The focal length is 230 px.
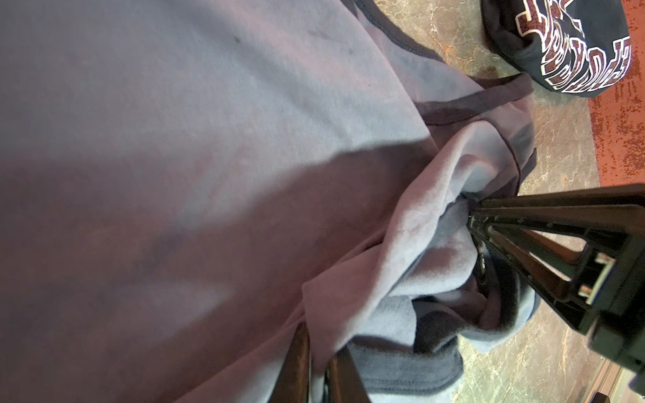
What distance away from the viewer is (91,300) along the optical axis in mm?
88

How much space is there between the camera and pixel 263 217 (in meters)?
0.118

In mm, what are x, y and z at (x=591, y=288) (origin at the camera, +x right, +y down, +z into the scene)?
(149, 45, 133)

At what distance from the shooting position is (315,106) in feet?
0.408

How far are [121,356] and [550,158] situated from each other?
1.454 ft

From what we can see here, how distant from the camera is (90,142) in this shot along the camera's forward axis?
9.0 cm

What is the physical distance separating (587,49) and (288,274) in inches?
17.03

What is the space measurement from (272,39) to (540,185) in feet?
1.115

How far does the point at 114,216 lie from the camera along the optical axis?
0.303ft

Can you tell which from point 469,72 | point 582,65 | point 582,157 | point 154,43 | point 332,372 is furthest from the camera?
point 582,157

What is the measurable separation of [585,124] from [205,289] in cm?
56.1

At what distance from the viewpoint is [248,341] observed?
11.4cm

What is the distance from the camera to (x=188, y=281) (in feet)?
0.340

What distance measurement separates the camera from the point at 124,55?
9.6cm

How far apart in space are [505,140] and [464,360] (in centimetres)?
16.9

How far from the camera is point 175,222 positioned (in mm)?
102

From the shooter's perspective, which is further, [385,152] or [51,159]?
[385,152]

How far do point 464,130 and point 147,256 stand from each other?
181 millimetres

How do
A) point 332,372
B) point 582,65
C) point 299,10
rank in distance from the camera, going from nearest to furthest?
point 332,372, point 299,10, point 582,65

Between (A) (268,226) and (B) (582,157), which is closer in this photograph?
(A) (268,226)

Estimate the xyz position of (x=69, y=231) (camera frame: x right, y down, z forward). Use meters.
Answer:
(-0.095, 0.010, 0.086)

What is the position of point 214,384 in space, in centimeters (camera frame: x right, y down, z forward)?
(-4.4, 7.0, 9.6)

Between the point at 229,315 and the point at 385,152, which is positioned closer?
the point at 229,315
